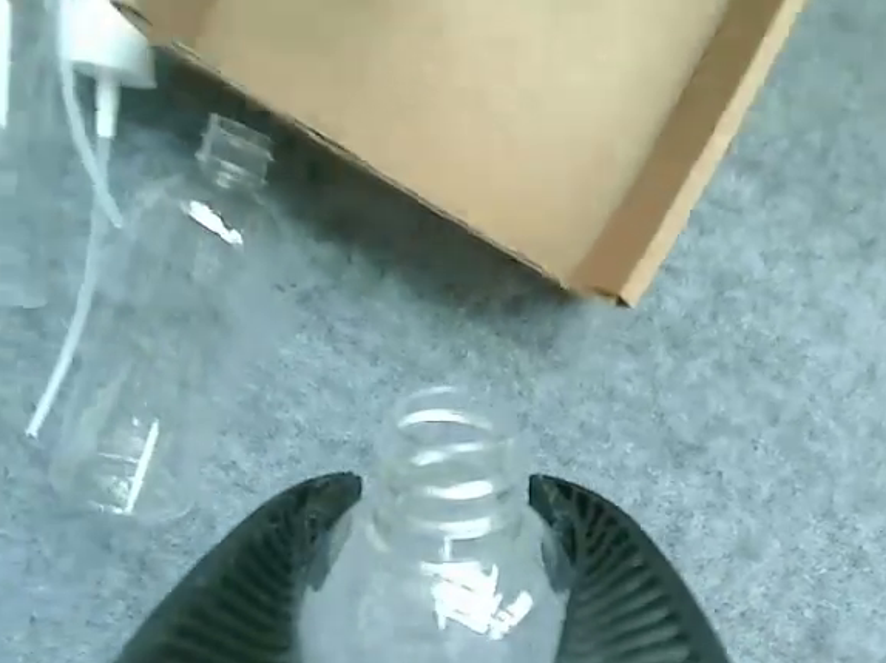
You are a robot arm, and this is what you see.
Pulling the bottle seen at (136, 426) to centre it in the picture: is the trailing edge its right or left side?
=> left
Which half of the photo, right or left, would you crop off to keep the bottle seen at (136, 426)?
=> right
